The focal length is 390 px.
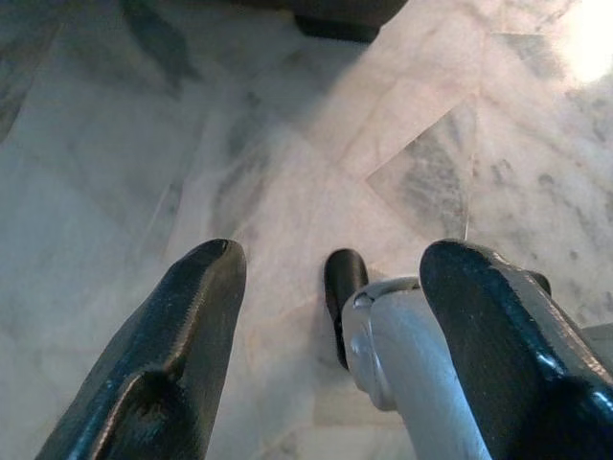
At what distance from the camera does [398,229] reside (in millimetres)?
651

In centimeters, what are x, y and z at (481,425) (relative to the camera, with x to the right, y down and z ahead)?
(3.4, 3.9, 7.7)

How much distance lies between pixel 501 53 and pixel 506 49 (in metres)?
0.011

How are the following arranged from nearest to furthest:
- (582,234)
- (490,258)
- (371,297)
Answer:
(490,258) < (371,297) < (582,234)

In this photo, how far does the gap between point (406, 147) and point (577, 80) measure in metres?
0.309

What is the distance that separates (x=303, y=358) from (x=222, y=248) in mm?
584

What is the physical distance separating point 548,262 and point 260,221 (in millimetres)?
484

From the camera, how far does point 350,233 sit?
0.651m

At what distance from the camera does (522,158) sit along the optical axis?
65.1cm

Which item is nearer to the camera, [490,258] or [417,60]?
[490,258]

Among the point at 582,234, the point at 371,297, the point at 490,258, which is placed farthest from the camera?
the point at 582,234

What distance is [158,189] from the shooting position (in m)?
0.668

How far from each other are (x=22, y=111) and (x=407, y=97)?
69.1cm

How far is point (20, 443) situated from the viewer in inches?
26.00

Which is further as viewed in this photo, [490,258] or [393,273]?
[393,273]

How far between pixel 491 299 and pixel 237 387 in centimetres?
64.0

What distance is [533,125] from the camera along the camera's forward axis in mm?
653

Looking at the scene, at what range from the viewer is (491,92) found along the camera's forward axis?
66.0cm

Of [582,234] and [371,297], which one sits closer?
[371,297]

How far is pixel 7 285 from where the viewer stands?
0.675 metres

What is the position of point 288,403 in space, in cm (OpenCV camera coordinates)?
(-3.4, 28.5, 63.2)

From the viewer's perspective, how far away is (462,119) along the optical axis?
659 millimetres

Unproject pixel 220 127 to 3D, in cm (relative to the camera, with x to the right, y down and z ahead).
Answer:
(-15.3, -17.5, 67.0)
